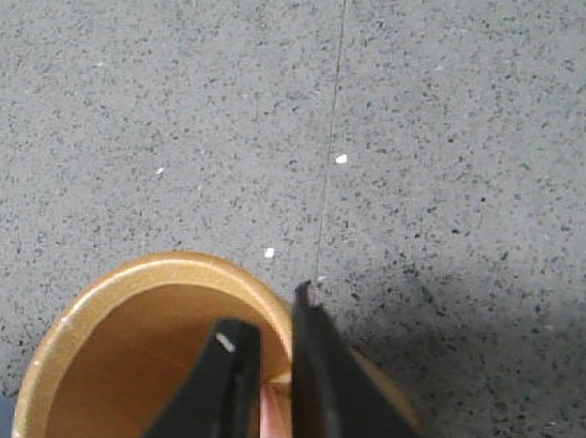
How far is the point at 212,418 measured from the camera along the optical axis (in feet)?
0.27

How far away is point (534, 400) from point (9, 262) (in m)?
0.28

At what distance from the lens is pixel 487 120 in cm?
32.0

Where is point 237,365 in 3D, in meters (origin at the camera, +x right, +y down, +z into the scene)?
(-0.007, 0.019, 0.096)

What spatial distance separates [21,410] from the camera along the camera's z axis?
19.1 centimetres

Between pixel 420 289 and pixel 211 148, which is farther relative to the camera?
pixel 211 148

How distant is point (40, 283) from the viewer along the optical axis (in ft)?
1.25

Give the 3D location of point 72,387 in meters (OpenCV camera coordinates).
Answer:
(-0.061, 0.047, 0.201)

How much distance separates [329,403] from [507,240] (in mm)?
226

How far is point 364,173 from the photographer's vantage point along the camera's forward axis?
0.33 meters

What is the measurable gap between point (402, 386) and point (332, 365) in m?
0.20

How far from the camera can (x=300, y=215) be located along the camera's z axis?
337 mm

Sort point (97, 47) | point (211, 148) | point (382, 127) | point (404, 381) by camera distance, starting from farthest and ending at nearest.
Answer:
point (97, 47) → point (211, 148) → point (382, 127) → point (404, 381)

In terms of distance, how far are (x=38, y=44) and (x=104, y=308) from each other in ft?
1.03

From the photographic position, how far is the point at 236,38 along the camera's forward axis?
396mm

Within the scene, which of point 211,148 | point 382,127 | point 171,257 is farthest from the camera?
point 211,148

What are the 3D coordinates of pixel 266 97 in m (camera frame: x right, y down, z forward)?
(-0.014, -0.064, 0.371)

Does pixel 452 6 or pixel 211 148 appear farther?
pixel 211 148

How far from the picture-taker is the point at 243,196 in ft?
1.16

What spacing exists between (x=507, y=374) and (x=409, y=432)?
21.0 cm

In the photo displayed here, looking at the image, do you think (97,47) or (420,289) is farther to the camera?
(97,47)

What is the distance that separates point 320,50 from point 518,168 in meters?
0.12

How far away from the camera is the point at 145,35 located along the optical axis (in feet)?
1.40
